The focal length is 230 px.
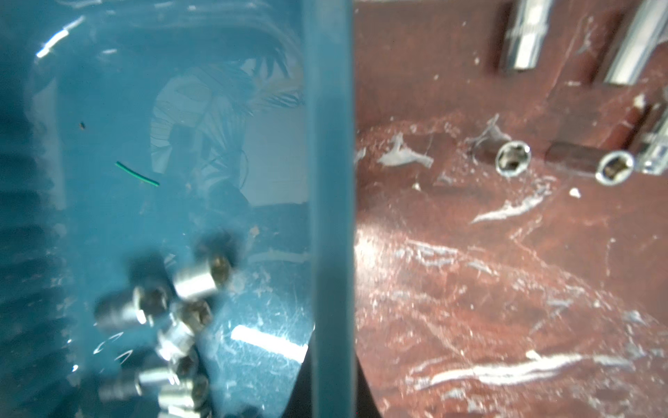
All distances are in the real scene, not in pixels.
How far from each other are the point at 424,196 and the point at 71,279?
0.180 m

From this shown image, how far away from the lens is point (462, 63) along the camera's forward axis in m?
0.101

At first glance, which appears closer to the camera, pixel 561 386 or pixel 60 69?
pixel 60 69

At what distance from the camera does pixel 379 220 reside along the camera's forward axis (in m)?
0.128

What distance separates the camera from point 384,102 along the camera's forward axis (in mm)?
108

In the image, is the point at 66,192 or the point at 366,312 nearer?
the point at 66,192

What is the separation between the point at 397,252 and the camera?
0.134 metres

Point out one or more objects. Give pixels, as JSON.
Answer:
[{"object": "shallow teal-blue plastic storage box", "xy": [331, 145]}, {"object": "short chrome steel sockets", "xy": [195, 280]}]

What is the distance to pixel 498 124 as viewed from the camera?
10.7 centimetres

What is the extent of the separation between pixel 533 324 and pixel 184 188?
0.208 m

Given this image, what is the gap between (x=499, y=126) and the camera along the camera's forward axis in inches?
4.24

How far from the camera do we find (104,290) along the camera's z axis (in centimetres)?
11.8

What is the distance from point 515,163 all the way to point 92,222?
19.0 centimetres

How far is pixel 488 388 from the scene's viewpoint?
0.532 feet

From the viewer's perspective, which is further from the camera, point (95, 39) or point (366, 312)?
point (366, 312)

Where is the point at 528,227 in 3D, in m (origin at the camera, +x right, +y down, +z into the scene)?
(0.104, 0.011, 0.122)

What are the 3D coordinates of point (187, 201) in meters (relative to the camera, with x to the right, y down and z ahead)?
(-0.067, -0.002, 0.111)

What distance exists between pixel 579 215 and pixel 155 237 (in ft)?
0.690
